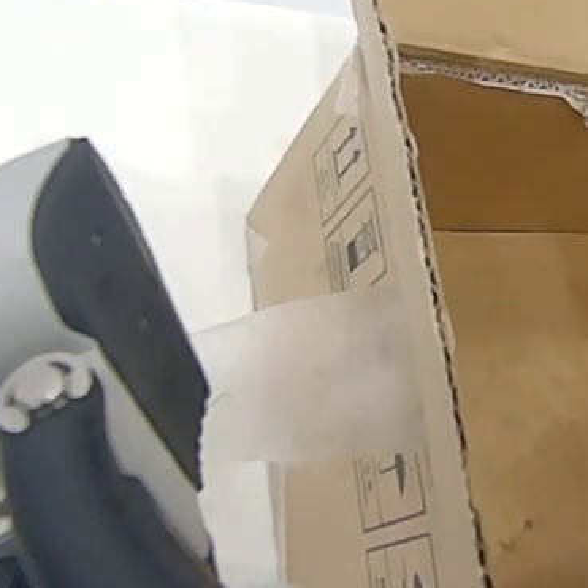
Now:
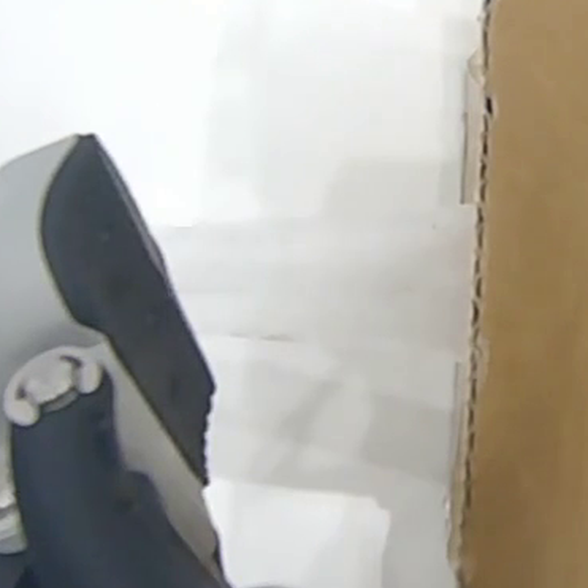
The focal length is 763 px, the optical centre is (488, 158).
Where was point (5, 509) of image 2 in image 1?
on the gripper
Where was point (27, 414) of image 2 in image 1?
on the gripper
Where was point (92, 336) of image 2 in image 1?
on the gripper
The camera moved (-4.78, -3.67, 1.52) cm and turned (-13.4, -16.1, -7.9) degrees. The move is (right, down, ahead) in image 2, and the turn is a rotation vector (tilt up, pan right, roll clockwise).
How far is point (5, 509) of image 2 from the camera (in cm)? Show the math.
In image 1: it moves with the camera, so can't triangulate
Depth ~ 8.1 cm
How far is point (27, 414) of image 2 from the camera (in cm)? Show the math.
In image 1: it moves with the camera, so can't triangulate
Depth ~ 7.8 cm
